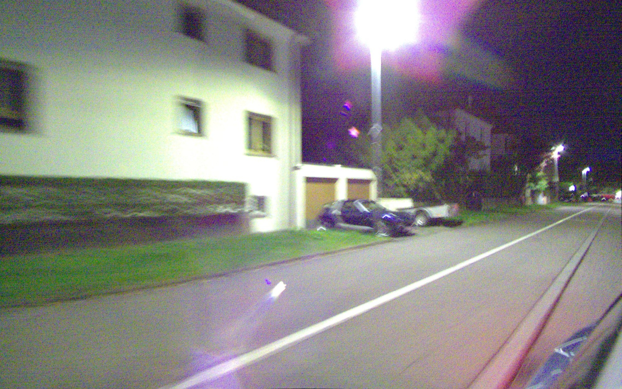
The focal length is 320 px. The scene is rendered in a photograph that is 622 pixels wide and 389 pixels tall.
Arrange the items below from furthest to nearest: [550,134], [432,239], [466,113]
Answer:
[550,134]
[466,113]
[432,239]

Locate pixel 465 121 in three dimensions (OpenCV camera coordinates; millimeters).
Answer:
(12516, -5243, 25403)

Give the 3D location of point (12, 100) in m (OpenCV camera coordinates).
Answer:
(-6.39, -1.89, 6.97)

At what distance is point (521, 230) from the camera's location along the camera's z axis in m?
11.6

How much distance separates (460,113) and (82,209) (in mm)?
25118

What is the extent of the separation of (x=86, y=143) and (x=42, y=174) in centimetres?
107

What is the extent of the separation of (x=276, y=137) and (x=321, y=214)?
10.2 feet

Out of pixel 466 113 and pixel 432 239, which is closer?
pixel 432 239

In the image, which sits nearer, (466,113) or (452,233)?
(452,233)

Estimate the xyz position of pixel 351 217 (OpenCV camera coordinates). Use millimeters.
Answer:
(1495, 841, 10783)

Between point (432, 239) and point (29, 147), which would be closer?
point (29, 147)

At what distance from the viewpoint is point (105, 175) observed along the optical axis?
781 centimetres

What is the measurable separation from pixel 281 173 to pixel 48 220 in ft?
23.5

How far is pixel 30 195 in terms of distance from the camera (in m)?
5.87

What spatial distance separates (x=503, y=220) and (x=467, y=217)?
2.51 meters

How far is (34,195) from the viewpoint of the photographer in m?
5.87

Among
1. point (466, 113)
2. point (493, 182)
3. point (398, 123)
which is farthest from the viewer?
point (466, 113)

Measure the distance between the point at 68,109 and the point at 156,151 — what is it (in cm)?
208

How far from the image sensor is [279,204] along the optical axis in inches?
464

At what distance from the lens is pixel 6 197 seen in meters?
6.36

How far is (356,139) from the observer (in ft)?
54.6

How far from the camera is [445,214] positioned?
499 inches

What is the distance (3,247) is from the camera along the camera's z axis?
5440 mm
